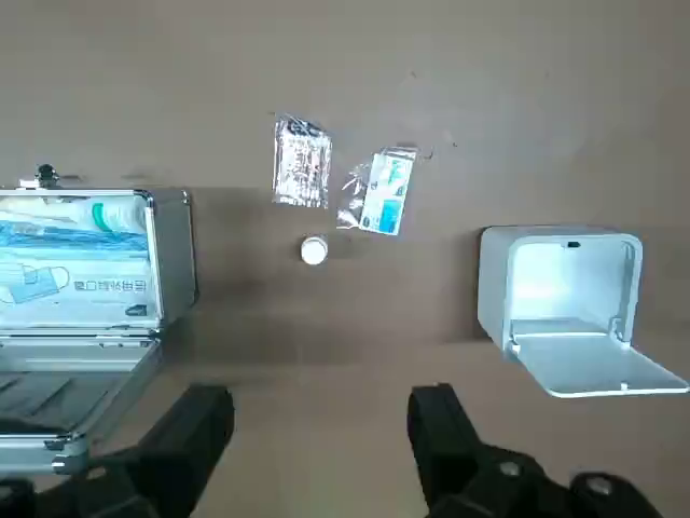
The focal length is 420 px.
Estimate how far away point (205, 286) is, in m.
0.578
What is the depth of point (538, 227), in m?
0.544
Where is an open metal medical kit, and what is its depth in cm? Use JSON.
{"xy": [76, 270], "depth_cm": 45.6}
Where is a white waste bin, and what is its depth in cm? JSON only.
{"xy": [561, 303], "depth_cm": 57.1}
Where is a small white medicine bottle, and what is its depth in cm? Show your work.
Position in the image: (315, 250)
Opposite edges: (314, 235), (314, 264)
Apparent size = 264 - 235 = 29 px
Physical size ≈ 3.6 cm
Depth = focal length × physical size / apparent size = 420 × 3.6 / 29 = 52.1 cm
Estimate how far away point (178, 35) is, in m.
0.506
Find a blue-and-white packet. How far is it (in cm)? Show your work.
Position in the image: (383, 193)
Opposite edges: (366, 229), (384, 149)
Apparent size = √((384 - 366)² + (229 - 149)²) = 82 px
Physical size ≈ 10.6 cm
Depth = focal length × physical size / apparent size = 420 × 10.6 / 82 = 54.3 cm
